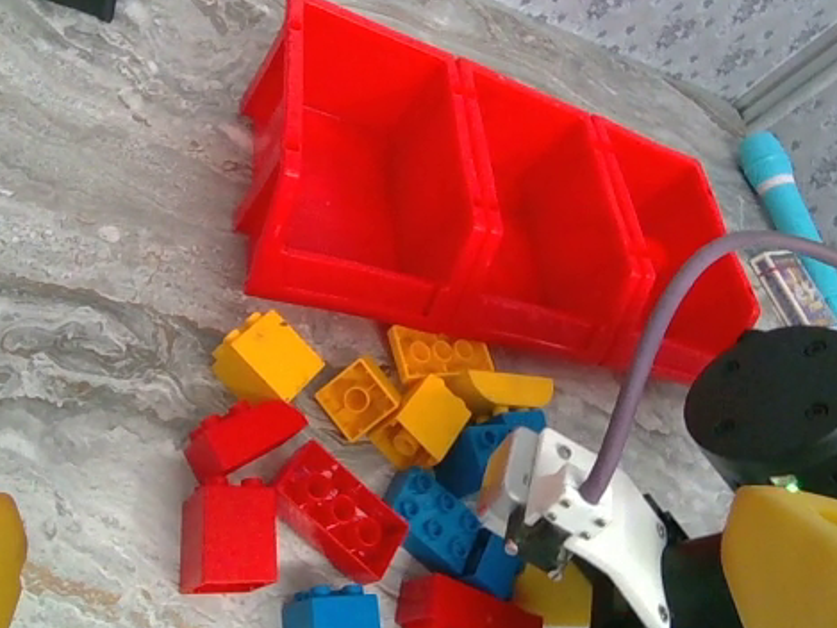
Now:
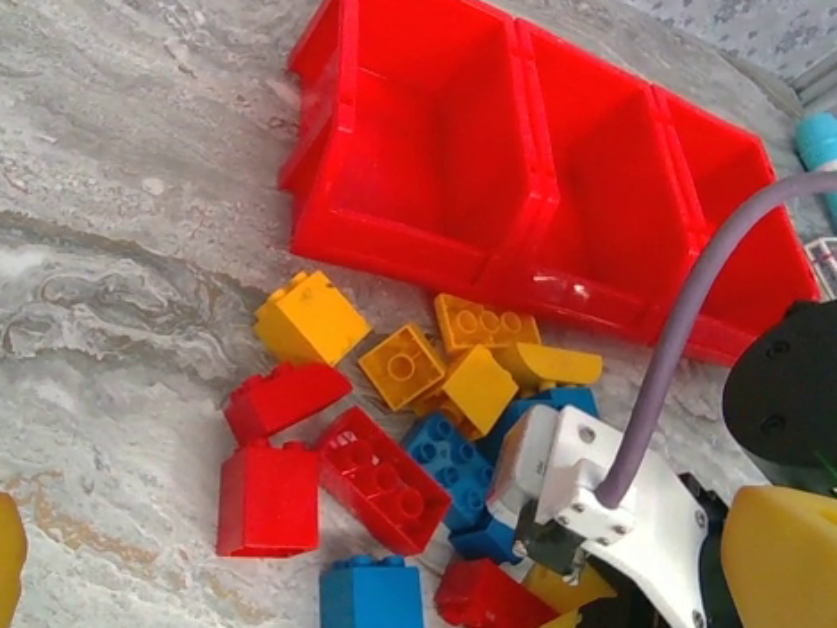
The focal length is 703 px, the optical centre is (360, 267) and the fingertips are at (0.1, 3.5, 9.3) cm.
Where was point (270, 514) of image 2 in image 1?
[231, 550]
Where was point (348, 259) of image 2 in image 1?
[302, 297]
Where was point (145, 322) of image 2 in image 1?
[104, 367]
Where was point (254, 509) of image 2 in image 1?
[215, 545]
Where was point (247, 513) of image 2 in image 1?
[208, 550]
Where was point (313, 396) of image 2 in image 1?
[270, 432]
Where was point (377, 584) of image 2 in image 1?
[337, 612]
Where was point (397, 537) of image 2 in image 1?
[355, 566]
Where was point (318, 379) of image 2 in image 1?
[275, 415]
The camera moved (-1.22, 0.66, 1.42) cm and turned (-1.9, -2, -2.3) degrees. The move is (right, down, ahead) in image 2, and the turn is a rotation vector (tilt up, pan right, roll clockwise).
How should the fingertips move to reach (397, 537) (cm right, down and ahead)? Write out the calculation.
In image 1: (355, 566)
Lens distortion: small
Without the rotation = (355, 566) rotated by (1.9, 2, 2.3) degrees = (368, 539)
Shift in x = 368 − 397 = -29 px
Pixels from centre = 368 − 360 = 8 px
Depth = (focal length × move right − pixels from centre × move ahead) / shift = (703 × (-1.22) − 8 × 1.42) / (-29) = (-857.66 − 11.36) / (-29) = -869.02 / (-29) = 30.0 cm
Right of the camera = (x − centre x) × depth / focal length = (397 − 360) × 30.0 / 703 = 1.6 cm
Down from the camera = (y − centre y) × depth / focal length = (537 − 267) × 30.0 / 703 = 11.5 cm
Offset = (right, down, depth) − fingertips = (1.6, 11.5, 30.0) − (0.1, 3.5, 9.3) = (1.5, 8.0, 20.7) cm
Is that point where the fingertips would close? no
